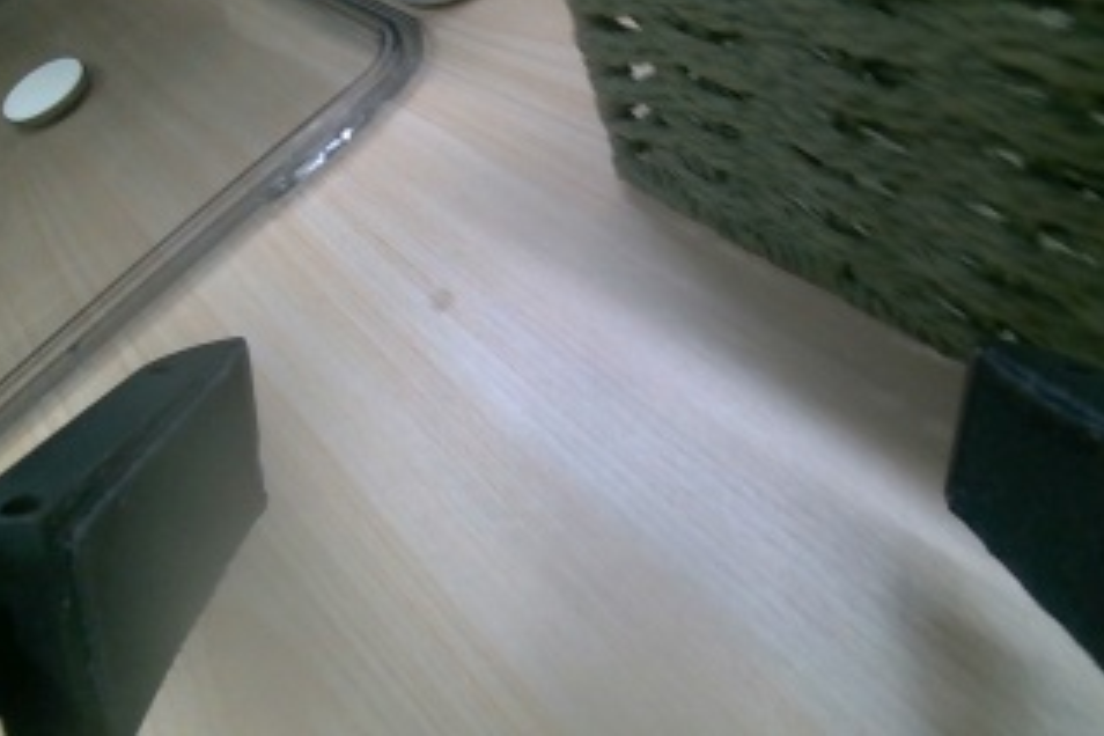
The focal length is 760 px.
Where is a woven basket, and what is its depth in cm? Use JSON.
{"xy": [935, 92], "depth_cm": 10.0}
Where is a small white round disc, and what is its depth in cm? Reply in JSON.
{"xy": [46, 92], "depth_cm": 29.4}
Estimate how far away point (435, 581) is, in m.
0.143
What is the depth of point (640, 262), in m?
0.169
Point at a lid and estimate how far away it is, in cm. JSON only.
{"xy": [12, 216], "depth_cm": 26.3}
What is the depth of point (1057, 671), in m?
0.106
